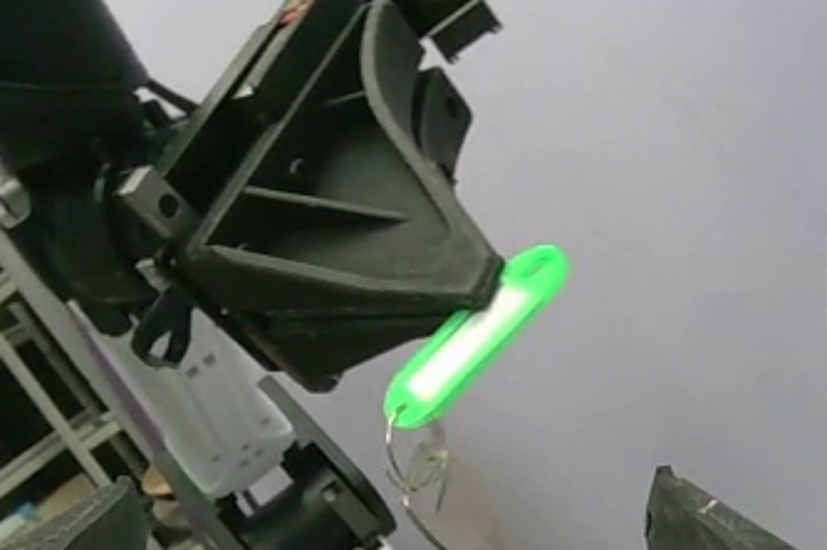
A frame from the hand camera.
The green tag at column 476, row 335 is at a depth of 0.20 metres.
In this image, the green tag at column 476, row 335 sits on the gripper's right.
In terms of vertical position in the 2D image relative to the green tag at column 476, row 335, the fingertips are further down.
